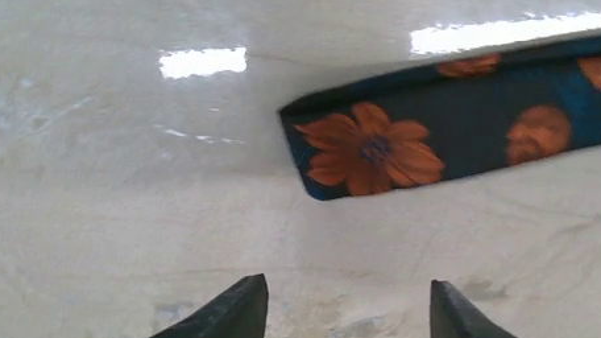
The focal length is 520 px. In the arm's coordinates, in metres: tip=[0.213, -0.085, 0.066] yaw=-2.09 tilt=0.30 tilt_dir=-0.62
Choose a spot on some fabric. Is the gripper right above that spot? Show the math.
Fabric: at (421, 126)
Where the gripper would land: (346, 188)
Error right in the picture ≈ 0.024 m
Error up in the picture ≈ 0.034 m
Picture right, in the arm's axes = (cos(yaw), sin(yaw)) = (cos(-2.09), sin(-2.09)) = (-0.496, -0.868)
Picture up, in the arm's axes = (-sin(yaw), cos(yaw)) = (0.868, -0.496)
Move = error right × picture right + error up × picture up = 0.024 × (-0.496, -0.868) + 0.034 × (0.868, -0.496) = (0.018, -0.038) m
New position = tip + move = (0.213, -0.085) + (0.018, -0.038) = (0.231, -0.123) m
Distance to move = √(0.018² + (-0.038)²) = 0.042 m
Lined up (within 0.02 m)? 0.042 ≥ 0.02, so no
